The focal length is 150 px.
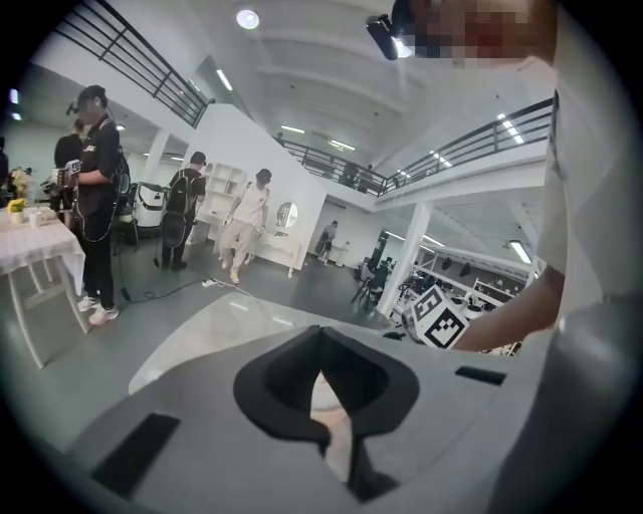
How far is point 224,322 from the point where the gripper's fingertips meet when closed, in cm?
55.4

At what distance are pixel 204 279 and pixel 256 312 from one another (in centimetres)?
188.4

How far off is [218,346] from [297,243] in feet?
9.048

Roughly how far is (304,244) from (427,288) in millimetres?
2587

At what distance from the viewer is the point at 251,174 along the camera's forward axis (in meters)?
2.989

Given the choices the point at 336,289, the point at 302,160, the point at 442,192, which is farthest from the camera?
the point at 302,160

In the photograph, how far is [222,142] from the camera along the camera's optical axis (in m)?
2.686

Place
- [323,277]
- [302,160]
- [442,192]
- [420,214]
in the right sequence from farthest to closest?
[302,160] → [323,277] → [420,214] → [442,192]

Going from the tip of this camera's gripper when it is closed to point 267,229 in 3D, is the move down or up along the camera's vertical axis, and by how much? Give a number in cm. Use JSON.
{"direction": "up", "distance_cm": 59.5}

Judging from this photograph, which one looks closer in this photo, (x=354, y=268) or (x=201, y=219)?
(x=201, y=219)

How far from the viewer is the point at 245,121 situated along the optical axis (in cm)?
267.8

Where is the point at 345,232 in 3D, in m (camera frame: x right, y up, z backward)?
(0.863, 0.733, -5.158)

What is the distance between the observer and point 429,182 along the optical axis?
234.9 cm

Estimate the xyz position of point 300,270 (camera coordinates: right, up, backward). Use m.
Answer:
(-0.495, -0.440, -3.882)

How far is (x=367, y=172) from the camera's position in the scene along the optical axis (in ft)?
15.171

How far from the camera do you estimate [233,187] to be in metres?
2.908

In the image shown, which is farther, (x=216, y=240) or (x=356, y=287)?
(x=356, y=287)

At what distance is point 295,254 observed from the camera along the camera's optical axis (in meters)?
3.119

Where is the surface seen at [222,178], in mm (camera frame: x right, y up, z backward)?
(-2136, 1658, -2797)

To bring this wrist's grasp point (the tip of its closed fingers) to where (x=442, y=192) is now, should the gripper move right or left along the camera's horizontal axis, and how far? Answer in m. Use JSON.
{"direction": "right", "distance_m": 2.046}

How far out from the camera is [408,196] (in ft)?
10.182

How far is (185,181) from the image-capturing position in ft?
4.511

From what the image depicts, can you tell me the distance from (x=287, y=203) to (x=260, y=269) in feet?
5.128

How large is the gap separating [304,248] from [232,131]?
332.2cm

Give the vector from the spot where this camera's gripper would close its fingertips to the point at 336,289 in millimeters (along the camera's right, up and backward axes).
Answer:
(360, -779, -3317)

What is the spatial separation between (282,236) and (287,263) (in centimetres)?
79.4

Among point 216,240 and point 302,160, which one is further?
point 302,160
